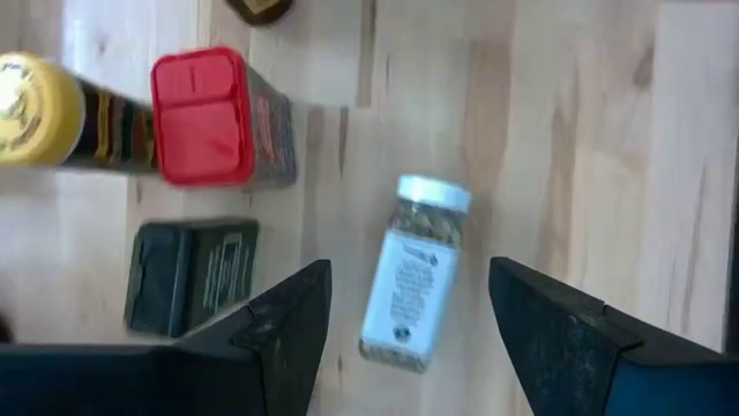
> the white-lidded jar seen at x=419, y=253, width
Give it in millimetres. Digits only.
42
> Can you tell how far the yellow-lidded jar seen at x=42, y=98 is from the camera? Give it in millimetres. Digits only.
153
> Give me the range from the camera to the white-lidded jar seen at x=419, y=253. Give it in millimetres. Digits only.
205
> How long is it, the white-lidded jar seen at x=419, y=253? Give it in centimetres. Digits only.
10.7
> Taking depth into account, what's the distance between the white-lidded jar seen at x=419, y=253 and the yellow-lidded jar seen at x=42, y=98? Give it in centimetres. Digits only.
18.4
